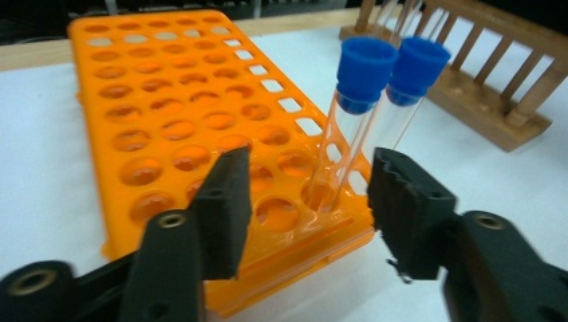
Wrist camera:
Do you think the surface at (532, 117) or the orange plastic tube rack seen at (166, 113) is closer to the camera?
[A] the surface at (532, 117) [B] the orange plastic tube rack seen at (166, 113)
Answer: B
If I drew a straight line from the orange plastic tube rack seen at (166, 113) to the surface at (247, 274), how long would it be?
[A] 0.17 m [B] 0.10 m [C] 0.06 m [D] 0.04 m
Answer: B
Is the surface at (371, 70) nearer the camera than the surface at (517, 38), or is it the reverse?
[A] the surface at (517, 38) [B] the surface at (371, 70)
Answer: B
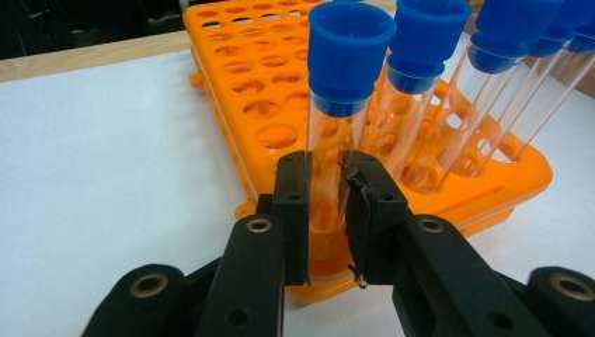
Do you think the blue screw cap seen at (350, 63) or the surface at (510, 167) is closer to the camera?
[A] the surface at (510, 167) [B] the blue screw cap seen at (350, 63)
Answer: B
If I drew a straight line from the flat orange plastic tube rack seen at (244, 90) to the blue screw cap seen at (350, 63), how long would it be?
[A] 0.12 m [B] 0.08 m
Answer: A
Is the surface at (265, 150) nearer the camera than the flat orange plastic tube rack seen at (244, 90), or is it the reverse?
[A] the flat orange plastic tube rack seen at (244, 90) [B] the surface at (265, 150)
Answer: B
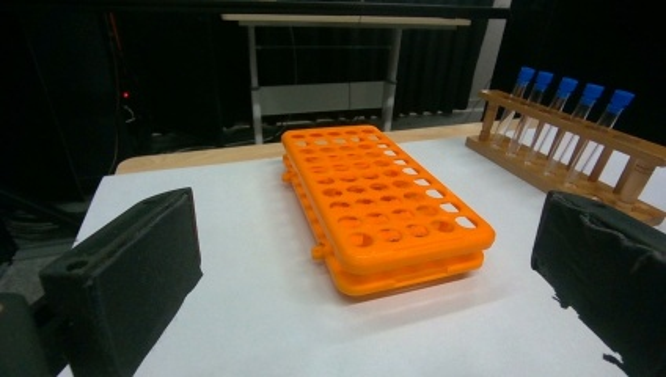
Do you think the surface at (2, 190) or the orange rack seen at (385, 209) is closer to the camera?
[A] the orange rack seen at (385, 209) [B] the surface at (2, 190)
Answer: A
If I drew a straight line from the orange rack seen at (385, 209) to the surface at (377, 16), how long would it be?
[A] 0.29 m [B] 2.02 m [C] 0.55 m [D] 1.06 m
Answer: D
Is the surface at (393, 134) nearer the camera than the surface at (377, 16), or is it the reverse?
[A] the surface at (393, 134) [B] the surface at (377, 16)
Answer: A
